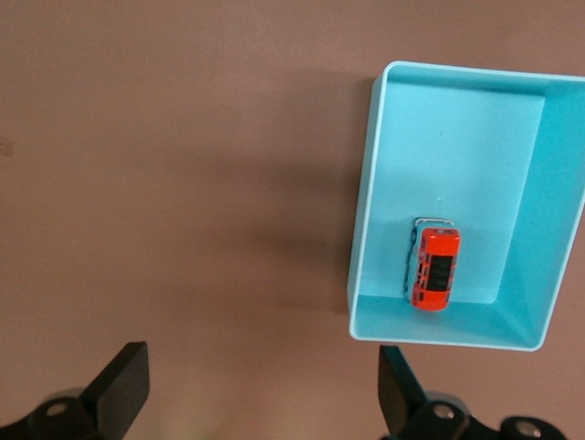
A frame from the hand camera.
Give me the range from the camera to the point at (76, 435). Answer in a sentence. It's 9.7 cm away.
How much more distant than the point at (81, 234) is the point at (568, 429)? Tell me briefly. Roughly 8.9 cm.
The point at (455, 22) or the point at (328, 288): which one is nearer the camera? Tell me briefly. The point at (455, 22), I think.
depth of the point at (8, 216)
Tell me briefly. 54.0 cm, roughly.
